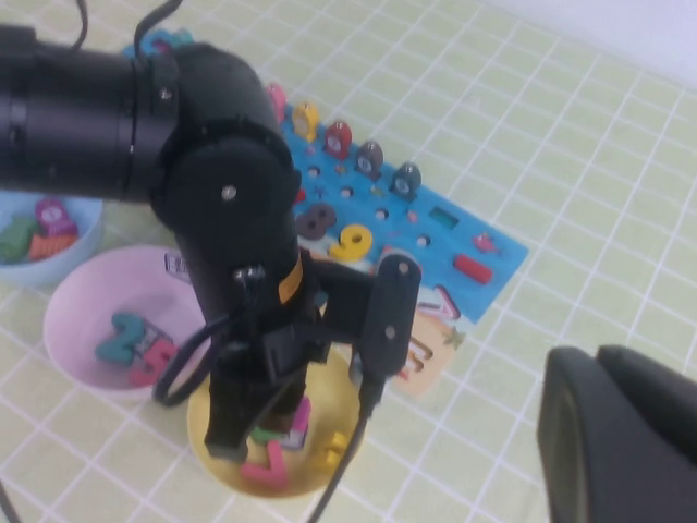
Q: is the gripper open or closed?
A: it's hard to tell from this angle, since the parts of the black gripper overlap in view.
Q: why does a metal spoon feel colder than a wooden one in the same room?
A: metal conducts heat away from your hand faster than wood does.
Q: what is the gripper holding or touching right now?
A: can't tell for sure, its tip blocks the view
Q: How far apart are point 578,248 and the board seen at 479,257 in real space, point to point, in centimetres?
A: 9.2
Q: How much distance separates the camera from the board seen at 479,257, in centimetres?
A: 56.5
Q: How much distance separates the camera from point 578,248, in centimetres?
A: 58.3
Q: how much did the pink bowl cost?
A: there's no way to tell its price from the photo.
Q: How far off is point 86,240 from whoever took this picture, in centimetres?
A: 51.3
